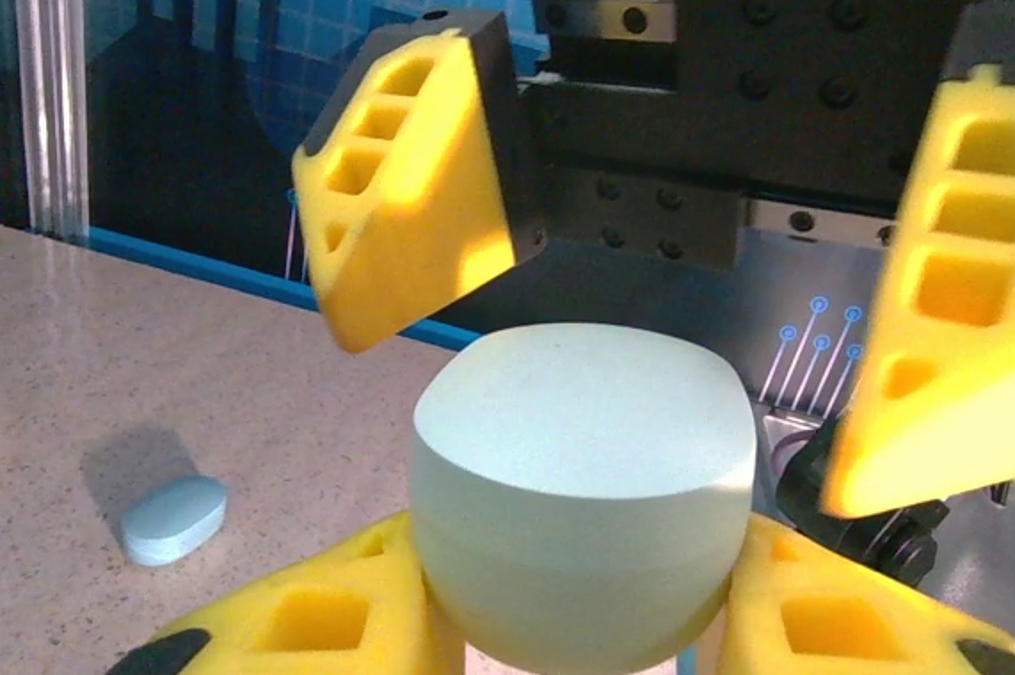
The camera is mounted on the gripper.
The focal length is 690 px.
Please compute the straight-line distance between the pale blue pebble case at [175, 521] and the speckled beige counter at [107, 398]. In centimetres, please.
17 cm.

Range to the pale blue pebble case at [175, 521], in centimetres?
39 cm.

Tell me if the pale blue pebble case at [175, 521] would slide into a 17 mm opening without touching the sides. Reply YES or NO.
NO.

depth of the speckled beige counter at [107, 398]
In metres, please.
0.50 m.

